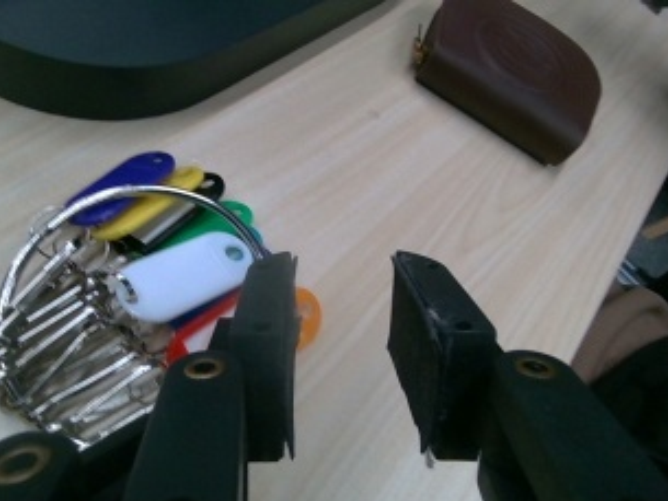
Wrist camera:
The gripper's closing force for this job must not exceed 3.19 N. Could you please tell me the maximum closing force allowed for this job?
The maximum closing force allowed is 3.19 N.

Before I go further, how long is the keys near (163, 272)?
4 inches.

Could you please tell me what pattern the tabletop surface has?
The tabletop has a pale wood-grain pattern.

With the gripper opened to 4 inches, will the keys near (163, 272) fit between the fingers? Reply YES or NO.
YES.

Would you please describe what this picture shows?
The picture shows a dark gripper's two jaws over a light table, with a metal ring of colourful tags on the left, a dark brown pouch at the upper right and part of a dark rounded object at the upper left.

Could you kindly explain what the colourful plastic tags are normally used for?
They are normally used for labelling keys so they can be told apart.

